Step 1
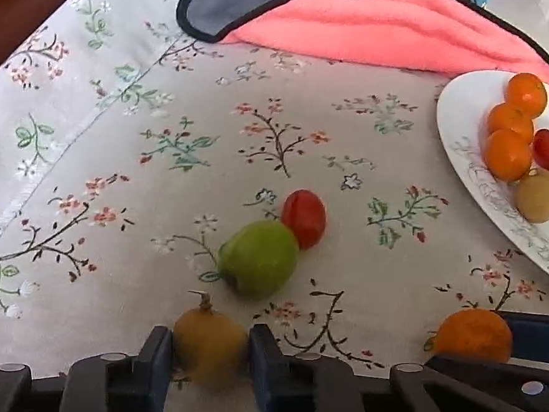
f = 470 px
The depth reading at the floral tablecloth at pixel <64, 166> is two hundred thirty-five millimetres.
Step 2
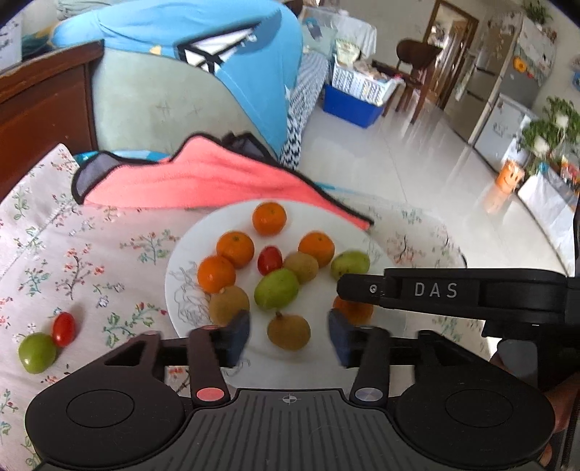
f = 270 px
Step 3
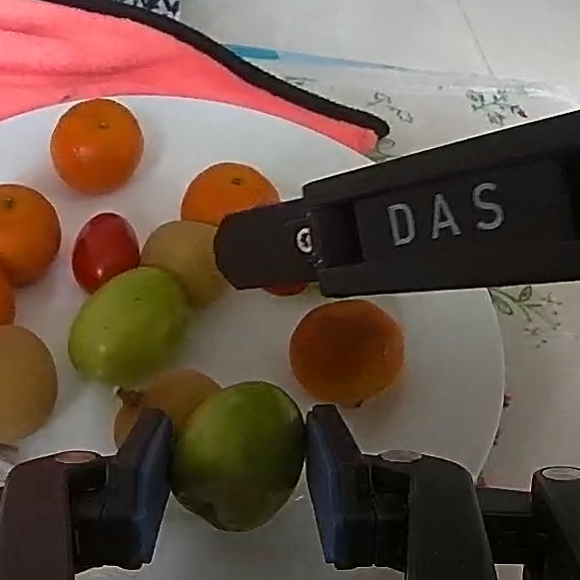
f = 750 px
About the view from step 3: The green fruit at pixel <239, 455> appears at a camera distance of one hundred thirty-six millimetres.
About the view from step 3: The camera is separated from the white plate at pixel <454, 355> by two hundred twenty-six millimetres.
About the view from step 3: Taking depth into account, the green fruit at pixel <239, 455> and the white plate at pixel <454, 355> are one hundred twelve millimetres apart.
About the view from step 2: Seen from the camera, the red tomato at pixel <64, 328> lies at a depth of one hundred forty-two millimetres.
